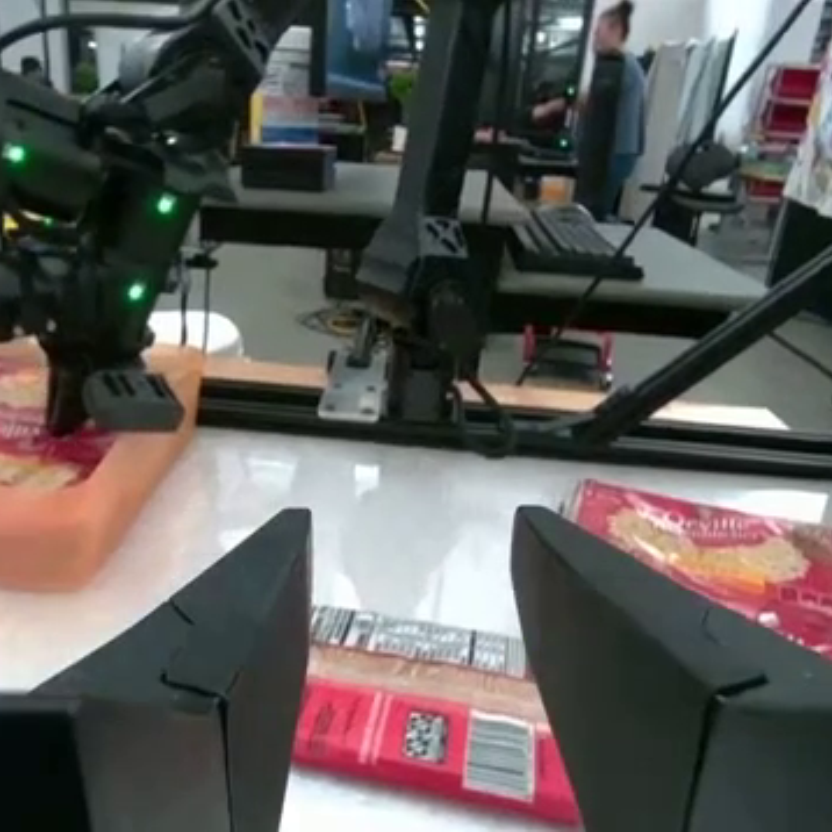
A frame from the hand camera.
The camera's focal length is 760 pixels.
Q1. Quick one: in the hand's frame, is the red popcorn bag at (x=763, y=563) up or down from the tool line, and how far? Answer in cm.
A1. 17.7 down

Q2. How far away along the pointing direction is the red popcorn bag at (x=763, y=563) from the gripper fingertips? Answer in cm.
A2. 29.5

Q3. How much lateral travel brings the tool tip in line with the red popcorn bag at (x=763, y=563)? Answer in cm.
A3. 23.9 right

